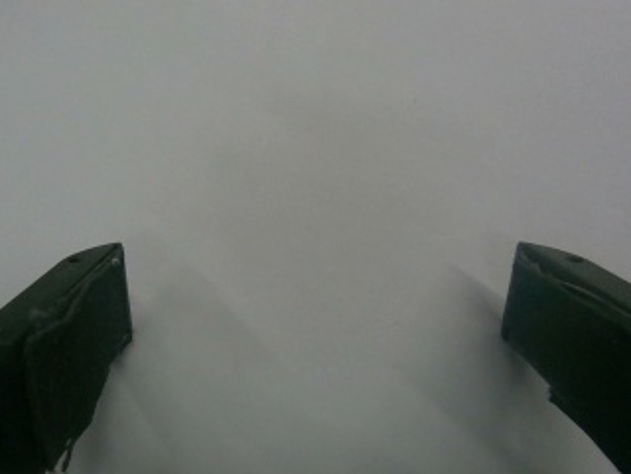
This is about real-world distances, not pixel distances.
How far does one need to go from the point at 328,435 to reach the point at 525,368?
0.053 meters

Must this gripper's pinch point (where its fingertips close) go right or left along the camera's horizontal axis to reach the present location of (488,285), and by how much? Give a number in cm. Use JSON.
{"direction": "right", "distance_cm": 4.6}

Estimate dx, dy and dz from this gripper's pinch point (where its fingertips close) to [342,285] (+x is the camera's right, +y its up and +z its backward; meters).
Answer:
(0.008, -0.006, -0.001)

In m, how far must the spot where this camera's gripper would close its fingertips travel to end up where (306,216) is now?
0.014

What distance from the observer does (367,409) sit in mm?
103

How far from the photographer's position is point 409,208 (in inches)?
4.87

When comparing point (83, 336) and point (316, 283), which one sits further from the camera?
point (316, 283)

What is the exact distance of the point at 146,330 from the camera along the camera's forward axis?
10.6 cm

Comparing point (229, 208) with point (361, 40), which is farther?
point (361, 40)

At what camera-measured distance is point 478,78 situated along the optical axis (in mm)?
151

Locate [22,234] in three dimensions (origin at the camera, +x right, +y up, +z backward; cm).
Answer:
(-8.2, 0.1, -11.2)

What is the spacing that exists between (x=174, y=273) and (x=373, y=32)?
0.366ft

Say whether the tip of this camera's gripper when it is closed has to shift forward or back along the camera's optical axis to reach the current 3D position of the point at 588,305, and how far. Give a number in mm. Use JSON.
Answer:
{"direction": "back", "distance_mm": 41}

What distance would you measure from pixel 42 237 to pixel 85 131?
0.124 feet

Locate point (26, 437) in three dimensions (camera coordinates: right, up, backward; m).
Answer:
(-0.041, -0.029, -0.057)

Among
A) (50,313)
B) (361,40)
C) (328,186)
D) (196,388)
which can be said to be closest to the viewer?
(50,313)

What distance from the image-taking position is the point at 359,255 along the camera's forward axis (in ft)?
0.383

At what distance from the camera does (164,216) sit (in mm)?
116

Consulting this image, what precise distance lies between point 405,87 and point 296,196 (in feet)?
0.188

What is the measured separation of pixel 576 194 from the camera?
5.24 inches

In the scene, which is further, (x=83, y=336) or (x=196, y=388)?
(x=196, y=388)

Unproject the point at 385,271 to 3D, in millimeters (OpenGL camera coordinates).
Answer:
(18, -9, -116)

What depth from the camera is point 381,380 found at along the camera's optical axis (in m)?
0.106

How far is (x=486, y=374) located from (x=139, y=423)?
84 millimetres

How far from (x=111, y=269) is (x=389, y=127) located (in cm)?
9.5

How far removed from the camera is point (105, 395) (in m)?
0.098

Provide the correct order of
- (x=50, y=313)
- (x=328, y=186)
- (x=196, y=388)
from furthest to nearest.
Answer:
1. (x=328, y=186)
2. (x=196, y=388)
3. (x=50, y=313)
